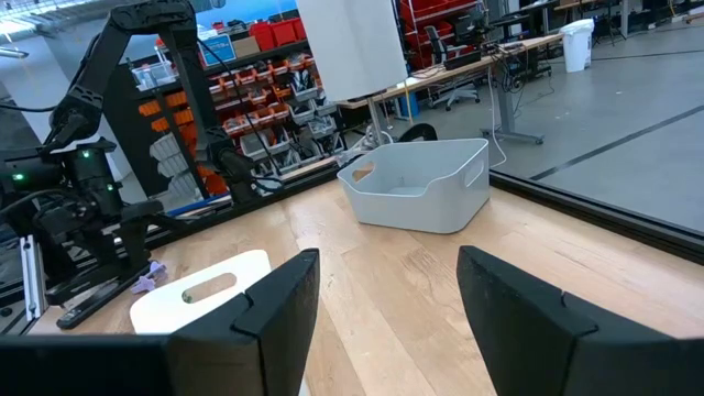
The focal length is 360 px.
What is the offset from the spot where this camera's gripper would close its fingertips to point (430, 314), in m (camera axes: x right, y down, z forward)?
(0.062, 0.089, 0.228)

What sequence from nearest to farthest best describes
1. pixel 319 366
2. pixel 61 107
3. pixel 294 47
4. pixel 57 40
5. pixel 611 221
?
1. pixel 319 366
2. pixel 611 221
3. pixel 61 107
4. pixel 294 47
5. pixel 57 40

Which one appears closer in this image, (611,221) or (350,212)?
(611,221)

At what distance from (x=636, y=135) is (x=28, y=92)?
18.334ft

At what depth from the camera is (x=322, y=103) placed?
8.078 ft

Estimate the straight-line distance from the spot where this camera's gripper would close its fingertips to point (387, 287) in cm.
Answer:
29.3

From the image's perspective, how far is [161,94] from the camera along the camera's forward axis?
254.6cm

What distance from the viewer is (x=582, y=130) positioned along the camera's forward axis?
2.40m

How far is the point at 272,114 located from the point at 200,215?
6.019 ft

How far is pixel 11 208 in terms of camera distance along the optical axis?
59.5 cm

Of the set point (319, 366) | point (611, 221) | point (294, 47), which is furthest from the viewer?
point (294, 47)

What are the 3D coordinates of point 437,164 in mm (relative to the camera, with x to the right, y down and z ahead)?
(133, -60, 575)

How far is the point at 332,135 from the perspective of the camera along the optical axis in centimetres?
250.4

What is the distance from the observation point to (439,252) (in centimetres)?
42.4

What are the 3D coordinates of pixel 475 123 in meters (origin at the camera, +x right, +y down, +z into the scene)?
(1.085, -0.696, 3.178)

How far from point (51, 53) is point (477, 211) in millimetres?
5160

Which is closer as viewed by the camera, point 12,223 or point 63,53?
point 12,223

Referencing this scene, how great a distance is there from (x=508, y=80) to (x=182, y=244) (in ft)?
9.36

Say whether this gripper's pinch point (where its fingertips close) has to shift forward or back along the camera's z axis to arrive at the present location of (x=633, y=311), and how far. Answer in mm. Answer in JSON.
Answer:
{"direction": "forward", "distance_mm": 168}

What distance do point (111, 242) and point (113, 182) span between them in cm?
10.3

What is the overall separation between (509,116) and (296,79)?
5.693 ft

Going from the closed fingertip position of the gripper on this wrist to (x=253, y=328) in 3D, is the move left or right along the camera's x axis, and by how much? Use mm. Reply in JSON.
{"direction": "left", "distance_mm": 27}

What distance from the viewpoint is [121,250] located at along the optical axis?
616mm

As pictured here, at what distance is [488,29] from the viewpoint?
3.25m

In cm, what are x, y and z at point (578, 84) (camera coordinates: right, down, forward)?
(215.3, -113.0, 339.3)

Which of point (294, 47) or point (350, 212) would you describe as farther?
point (294, 47)

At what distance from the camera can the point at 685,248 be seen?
1.029 feet
